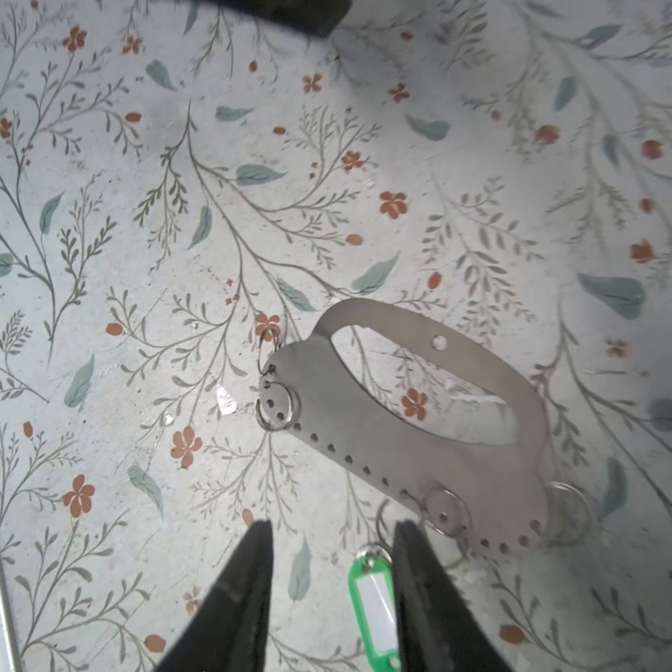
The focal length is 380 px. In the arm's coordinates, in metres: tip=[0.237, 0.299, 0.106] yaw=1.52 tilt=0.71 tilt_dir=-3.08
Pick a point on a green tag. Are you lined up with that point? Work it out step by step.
Green tag: pixel (371, 572)
Where the gripper would land, going straight down: (350, 483)
Gap right in the picture: about 0.008 m
Gap up in the picture: about -0.038 m
Picture right, in the arm's axes = (cos(yaw), sin(yaw)) = (cos(1.52), sin(1.52)) = (0.051, 0.999)
Picture up, in the arm's axes = (-sin(yaw), cos(yaw)) = (-0.999, 0.051)
Move = gap right * picture right + gap up * picture up = 0.008 * (0.051, 0.999) + (-0.038) * (-0.999, 0.051) = (0.038, 0.006) m
Goal = tip + move = (0.237, 0.299) + (0.038, 0.006) = (0.275, 0.305) m
Length of the move = sqrt(0.038^2 + 0.006^2) = 0.038 m
Lined up (within 0.02 m)? 0.038 >= 0.02, so no
